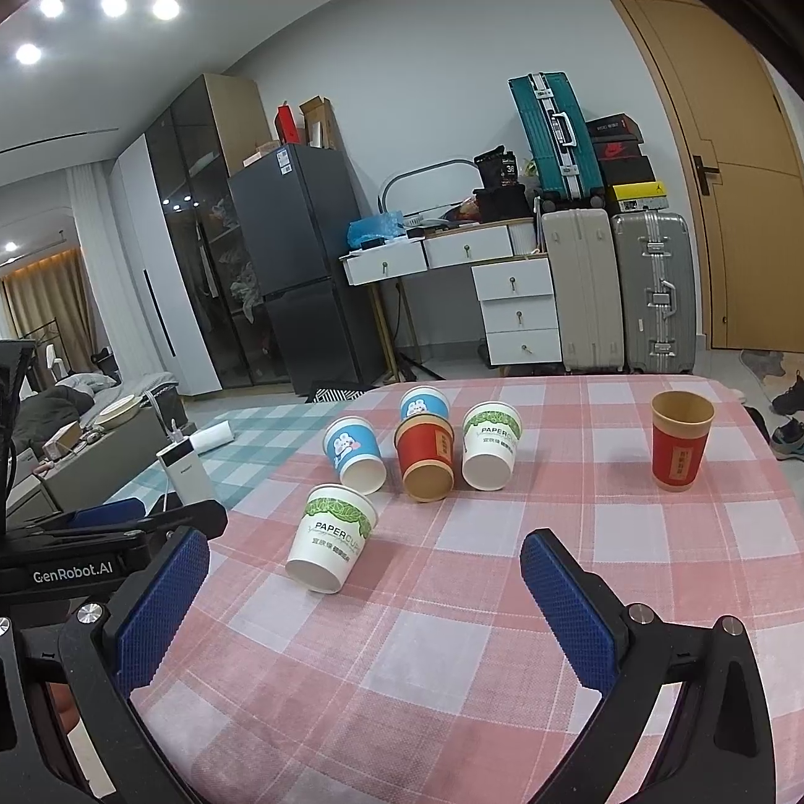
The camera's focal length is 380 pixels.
When the red cup at pixel x=681, y=414 is spotted after the white cup at pixel x=338, y=523 during a straight side-to-side glance across the photo, toward which side, left or right, is the glance moving?
=> right
To keep the red cup at pixel x=681, y=414 in view, which half of the photo should you cover, the left or right?
=> left
